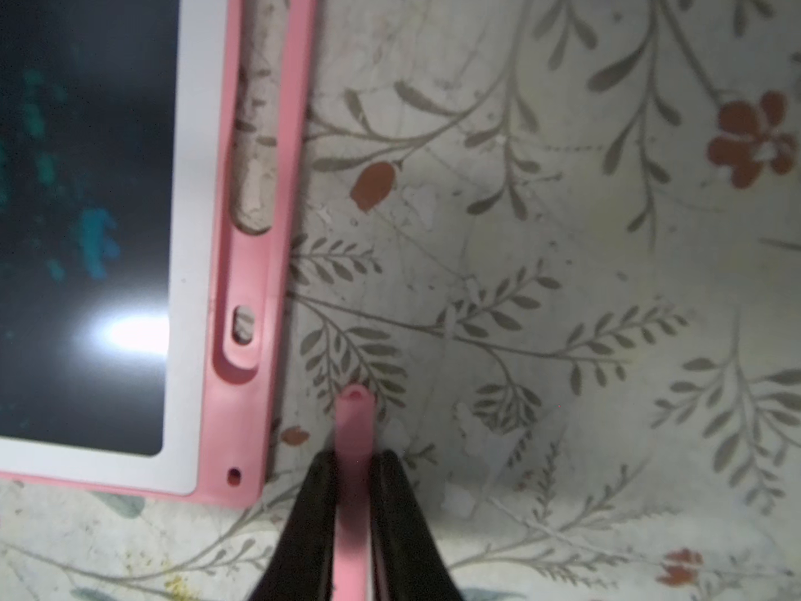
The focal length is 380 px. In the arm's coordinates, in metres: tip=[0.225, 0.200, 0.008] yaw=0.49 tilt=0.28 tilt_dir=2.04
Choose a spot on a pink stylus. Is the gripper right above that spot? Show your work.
Pink stylus: pixel (353, 422)
Going straight down, the gripper lands at: (362, 473)
Error right in the image ~ -0.002 m
Error up in the image ~ 0.013 m
Image right, in the arm's axes = (cos(yaw), sin(yaw)) = (cos(0.49), sin(0.49)) = (0.882, 0.471)
Image up, in the arm's axes = (-sin(yaw), cos(yaw)) = (-0.471, 0.882)
Move = error right * image right + error up * image up = -0.002 * (0.882, 0.471) + 0.013 * (-0.471, 0.882) = (-0.008, 0.011) m
New position = tip + move = (0.225, 0.200) + (-0.008, 0.011) = (0.217, 0.211) m
Distance to move = sqrt((-0.008)**2 + 0.011**2) = 0.014 m
Lined up (within 0.02 m)? 0.014 < 0.02, so yes
